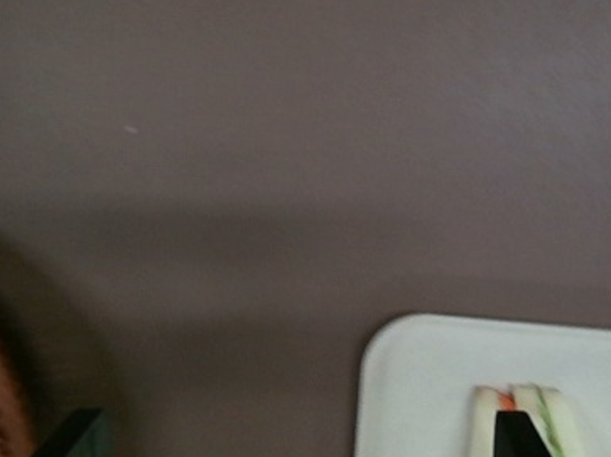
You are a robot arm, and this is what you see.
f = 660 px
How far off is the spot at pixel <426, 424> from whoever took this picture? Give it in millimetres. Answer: 360
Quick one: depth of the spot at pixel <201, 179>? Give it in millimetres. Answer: 363
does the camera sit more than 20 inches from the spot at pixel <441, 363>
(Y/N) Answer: N
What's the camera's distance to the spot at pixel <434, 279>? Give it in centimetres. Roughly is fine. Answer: 35
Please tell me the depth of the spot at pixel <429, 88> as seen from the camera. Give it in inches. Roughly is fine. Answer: 13
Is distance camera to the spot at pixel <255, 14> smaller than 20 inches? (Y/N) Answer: Y
